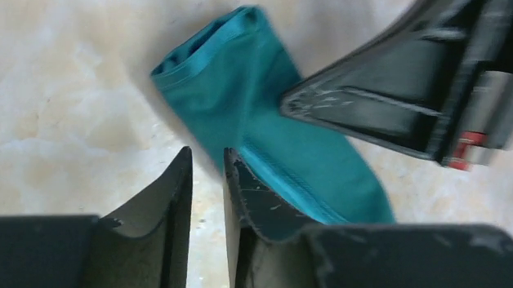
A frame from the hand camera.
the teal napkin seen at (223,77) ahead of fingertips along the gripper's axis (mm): 51
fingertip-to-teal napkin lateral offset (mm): 8 right
